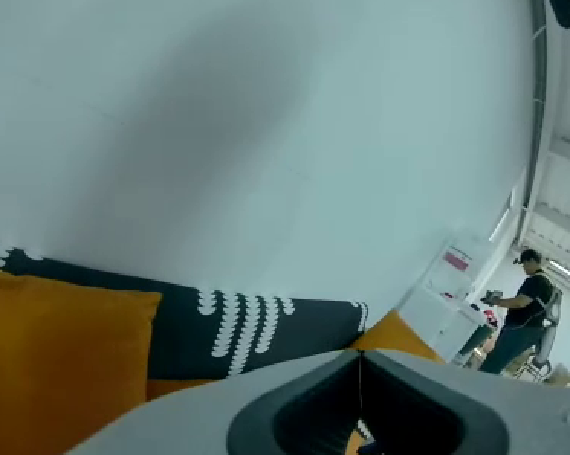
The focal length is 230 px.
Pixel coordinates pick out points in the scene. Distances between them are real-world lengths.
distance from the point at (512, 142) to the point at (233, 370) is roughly 231.3 cm
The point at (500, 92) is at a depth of 82.4 cm.
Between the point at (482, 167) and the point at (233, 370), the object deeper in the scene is the point at (482, 167).
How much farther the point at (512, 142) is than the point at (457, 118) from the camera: 43.4 cm.
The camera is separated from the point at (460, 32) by 54.5 cm.
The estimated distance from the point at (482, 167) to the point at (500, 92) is 49.1 cm.
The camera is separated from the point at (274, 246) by 65.7 cm.
